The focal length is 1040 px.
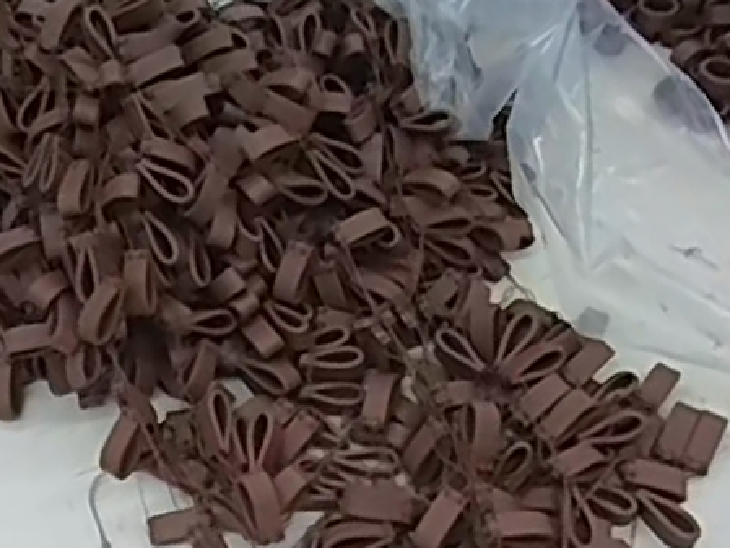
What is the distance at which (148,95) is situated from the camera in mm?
384

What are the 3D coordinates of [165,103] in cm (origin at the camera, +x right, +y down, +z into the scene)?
(-7.4, -6.3, 38.2)

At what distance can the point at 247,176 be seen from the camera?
0.382 m

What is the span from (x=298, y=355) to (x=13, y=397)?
108 mm

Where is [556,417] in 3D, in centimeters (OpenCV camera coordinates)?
(6.5, 4.9, 35.6)

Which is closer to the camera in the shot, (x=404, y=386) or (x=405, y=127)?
(x=404, y=386)

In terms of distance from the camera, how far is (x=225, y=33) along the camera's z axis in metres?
0.419

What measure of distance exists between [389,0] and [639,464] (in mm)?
207

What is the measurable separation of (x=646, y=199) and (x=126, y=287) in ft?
0.719

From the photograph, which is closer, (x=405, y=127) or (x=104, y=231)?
(x=104, y=231)

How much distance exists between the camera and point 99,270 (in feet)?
1.179

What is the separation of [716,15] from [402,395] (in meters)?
0.253

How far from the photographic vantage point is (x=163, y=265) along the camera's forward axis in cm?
37.1

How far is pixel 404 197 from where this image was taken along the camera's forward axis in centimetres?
41.0

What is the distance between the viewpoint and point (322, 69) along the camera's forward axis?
0.436 meters

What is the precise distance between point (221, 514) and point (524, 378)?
11.4 centimetres

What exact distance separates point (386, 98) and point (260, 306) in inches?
4.27

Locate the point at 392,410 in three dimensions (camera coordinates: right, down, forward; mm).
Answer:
(10, 49, 370)

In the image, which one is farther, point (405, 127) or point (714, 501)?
point (405, 127)

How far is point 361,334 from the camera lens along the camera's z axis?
37.8 cm

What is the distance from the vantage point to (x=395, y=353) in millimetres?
371
